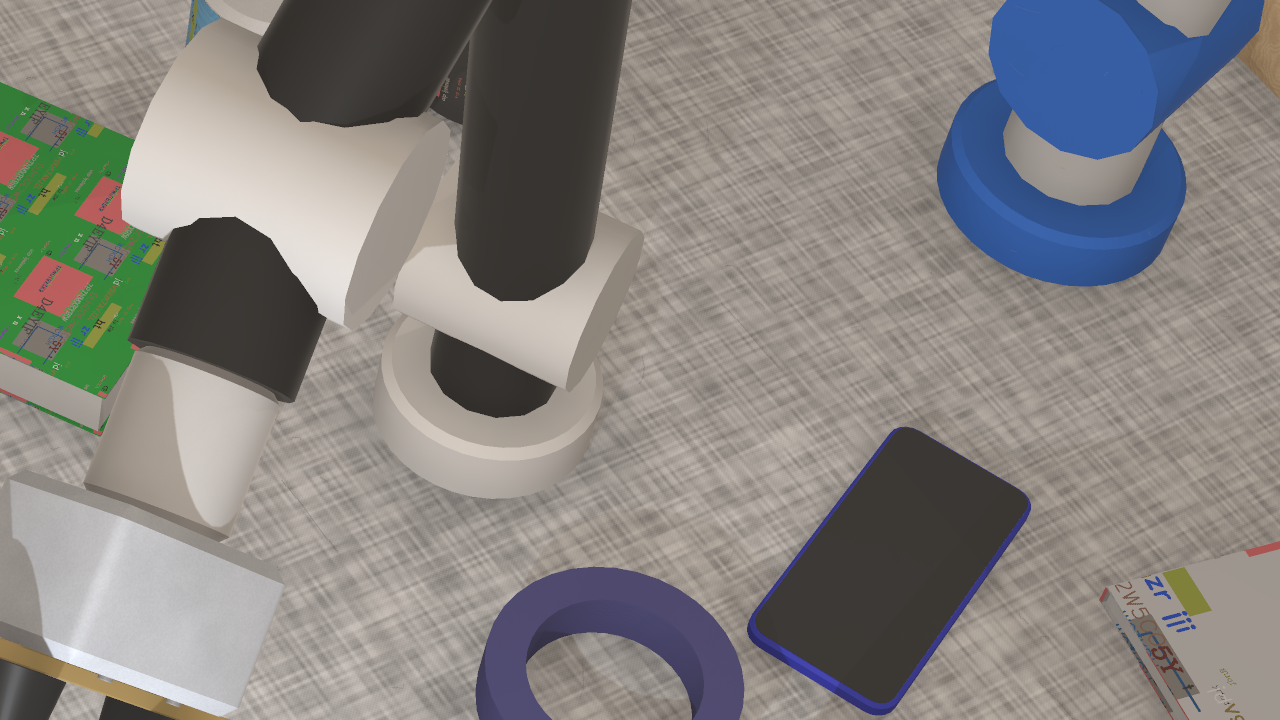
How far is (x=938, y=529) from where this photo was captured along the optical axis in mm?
1492

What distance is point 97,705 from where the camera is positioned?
135.1cm

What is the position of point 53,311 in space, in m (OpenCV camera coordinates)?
(-0.256, -0.021, 1.446)

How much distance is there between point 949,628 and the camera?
1460 millimetres

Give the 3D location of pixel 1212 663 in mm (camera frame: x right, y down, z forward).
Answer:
(254, 135, 1470)

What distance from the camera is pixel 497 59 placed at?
122.8cm

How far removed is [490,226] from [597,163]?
0.189 feet

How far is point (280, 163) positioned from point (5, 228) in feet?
1.466

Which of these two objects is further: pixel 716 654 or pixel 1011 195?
pixel 1011 195

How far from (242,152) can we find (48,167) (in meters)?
0.464

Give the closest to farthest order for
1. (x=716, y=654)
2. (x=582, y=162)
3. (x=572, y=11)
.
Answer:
(x=572, y=11), (x=582, y=162), (x=716, y=654)

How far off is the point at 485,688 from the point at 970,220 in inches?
15.39

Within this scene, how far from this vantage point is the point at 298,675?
4.529 ft

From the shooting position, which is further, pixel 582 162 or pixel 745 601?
pixel 745 601

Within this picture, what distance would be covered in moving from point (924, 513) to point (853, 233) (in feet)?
0.586

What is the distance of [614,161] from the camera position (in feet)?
5.297

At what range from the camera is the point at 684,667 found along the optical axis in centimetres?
141.3

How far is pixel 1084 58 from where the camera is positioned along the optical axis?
5.012 ft

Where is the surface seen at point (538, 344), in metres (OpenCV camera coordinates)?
(-0.043, -0.007, 1.388)

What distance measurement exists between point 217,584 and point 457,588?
36.5 centimetres

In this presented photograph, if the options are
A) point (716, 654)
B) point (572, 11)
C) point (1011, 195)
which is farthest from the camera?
point (1011, 195)

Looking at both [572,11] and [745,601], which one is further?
[745,601]

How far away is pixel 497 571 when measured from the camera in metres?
1.437
